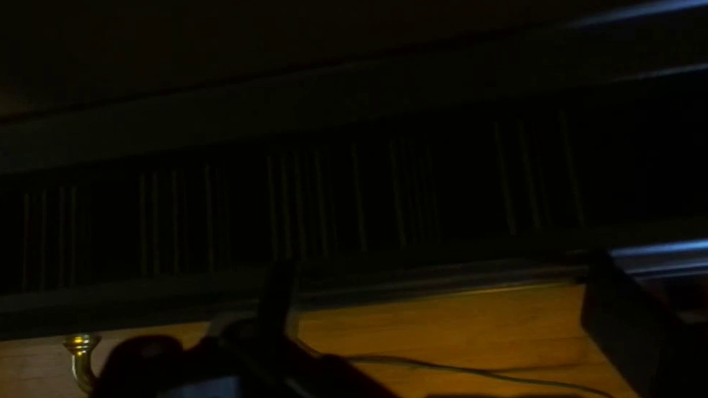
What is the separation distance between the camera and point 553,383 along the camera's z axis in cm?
115.3

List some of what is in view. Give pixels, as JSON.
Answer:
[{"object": "brass handle", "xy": [80, 362]}]

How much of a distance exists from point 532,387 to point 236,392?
119.0cm

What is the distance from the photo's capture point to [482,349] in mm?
1199

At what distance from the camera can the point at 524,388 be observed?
1.17 meters

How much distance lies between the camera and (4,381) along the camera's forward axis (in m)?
1.38

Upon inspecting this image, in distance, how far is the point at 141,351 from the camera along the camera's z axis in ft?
0.34

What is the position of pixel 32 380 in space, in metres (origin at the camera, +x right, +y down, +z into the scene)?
(-0.855, 0.483, 1.370)

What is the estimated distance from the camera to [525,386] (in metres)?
1.17

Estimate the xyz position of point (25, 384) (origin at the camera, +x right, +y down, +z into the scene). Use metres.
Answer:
(-0.875, 0.495, 1.371)

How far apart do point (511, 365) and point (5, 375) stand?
130.9cm

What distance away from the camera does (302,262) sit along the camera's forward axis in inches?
6.59

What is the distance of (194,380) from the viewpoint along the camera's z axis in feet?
0.35
